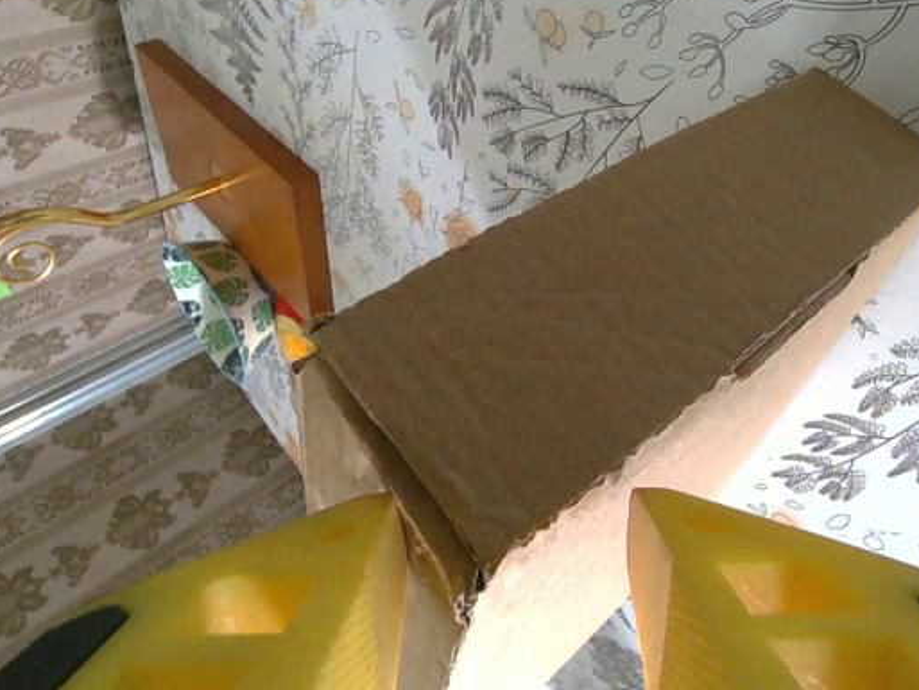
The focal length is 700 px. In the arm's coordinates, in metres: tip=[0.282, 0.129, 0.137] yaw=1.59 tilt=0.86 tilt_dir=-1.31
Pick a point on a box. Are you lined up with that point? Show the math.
Box: at (633, 316)
Spot straight below the gripper: (521, 526)
Gap right in the picture ≈ -0.006 m, after correcting for the viewing angle (in raw pixels, the point is right of the landing spot)
Gap up in the picture ≈ 0.017 m
Picture right, in the arm's axes = (cos(yaw), sin(yaw)) = (cos(1.59), sin(1.59)) = (-0.019, 1.000)
Picture up, in the arm's axes = (-sin(yaw), cos(yaw)) = (-1.000, -0.019)
Move = gap right · picture right + gap up · picture up = -0.006 · (-0.019, 1.000) + 0.017 · (-1.000, -0.019) = (-0.017, -0.006) m
Target = tip + move = (0.282, 0.129) + (-0.017, -0.006) = (0.265, 0.123) m
Distance to move = √((-0.017)² + (-0.006)²) = 0.018 m
Lined up (within 0.02 m)? 0.018 < 0.02, so yes
